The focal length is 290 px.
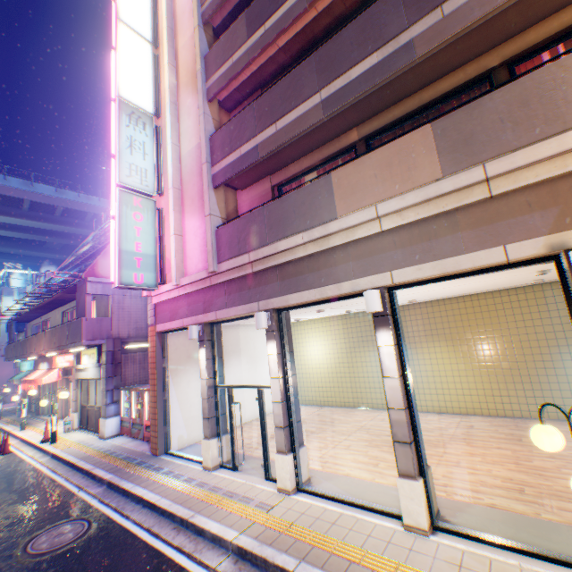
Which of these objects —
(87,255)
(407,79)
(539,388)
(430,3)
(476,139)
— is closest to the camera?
(476,139)

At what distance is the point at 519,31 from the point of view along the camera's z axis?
5.41 m

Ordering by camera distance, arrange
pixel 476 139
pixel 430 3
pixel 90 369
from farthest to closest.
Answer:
pixel 90 369, pixel 430 3, pixel 476 139

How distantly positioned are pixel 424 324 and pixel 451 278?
7.60 meters

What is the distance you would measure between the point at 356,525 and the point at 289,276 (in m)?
5.06

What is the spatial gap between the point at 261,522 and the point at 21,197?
47.7 m

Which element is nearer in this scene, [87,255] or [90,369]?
[90,369]

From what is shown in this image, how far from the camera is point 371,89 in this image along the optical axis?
19.3ft

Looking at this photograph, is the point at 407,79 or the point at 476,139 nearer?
the point at 476,139

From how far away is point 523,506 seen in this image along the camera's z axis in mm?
5234

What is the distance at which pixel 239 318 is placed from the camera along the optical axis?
837cm

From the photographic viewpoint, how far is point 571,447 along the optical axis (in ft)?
23.8

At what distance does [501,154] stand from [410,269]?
2169mm

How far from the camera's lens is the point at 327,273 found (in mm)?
6328

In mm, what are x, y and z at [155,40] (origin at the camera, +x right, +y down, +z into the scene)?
(-5687, -10656, 12422)

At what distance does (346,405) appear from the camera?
1369 centimetres

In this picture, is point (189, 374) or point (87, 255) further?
point (87, 255)

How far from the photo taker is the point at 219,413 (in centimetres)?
877

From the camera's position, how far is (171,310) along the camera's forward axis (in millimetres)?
10148

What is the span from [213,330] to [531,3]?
10004mm

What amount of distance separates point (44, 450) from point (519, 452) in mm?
17391

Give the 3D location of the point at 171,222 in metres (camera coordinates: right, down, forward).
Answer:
(-3.99, -2.22, 9.95)

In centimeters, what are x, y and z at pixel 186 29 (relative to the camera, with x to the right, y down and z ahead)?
(-384, -990, 1102)
